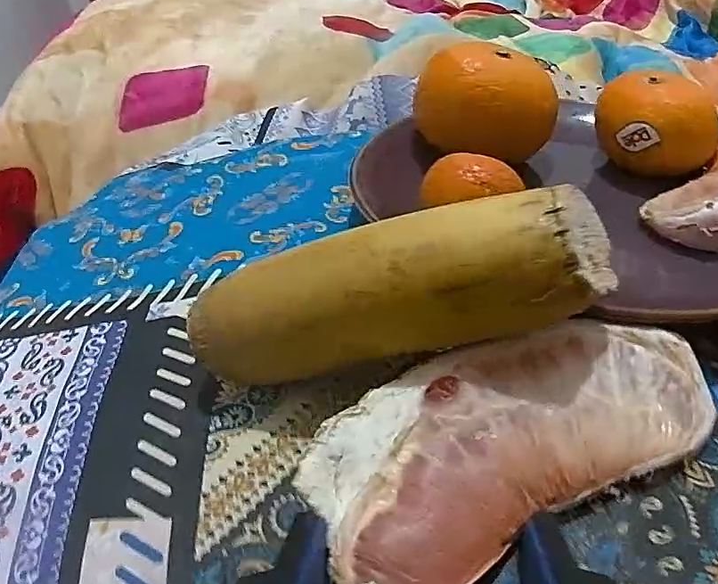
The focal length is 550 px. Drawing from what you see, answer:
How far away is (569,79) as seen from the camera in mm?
455

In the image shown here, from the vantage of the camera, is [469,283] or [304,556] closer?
[304,556]

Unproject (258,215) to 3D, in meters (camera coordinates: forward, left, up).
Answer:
(0.239, 0.044, 0.035)

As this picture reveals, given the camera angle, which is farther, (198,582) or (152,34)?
(152,34)

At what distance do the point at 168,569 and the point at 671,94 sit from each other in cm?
26.3

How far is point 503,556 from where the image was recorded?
0.110 meters

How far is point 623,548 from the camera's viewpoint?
107 mm

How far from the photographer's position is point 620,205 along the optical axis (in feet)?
0.715

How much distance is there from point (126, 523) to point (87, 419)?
1.76 inches

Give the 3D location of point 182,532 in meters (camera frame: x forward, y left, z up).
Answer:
(0.125, 0.047, -0.059)

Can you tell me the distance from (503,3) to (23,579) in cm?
108.9

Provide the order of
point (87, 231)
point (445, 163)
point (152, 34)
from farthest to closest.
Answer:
point (152, 34) > point (87, 231) > point (445, 163)

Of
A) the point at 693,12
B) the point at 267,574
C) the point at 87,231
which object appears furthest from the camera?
the point at 693,12

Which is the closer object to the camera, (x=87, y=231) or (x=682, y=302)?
(x=682, y=302)

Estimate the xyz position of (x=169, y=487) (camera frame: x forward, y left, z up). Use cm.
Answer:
(13.6, 5.3, -5.1)

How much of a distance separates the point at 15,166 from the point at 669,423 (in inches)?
24.69

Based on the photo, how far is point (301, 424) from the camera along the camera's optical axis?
14.9 centimetres

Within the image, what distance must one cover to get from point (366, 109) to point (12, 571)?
0.395 meters

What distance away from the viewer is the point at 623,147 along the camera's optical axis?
0.223 metres

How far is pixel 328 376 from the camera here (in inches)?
6.39

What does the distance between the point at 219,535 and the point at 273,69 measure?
466 mm

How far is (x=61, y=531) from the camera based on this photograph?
0.126 meters

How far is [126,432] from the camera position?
15.3 centimetres
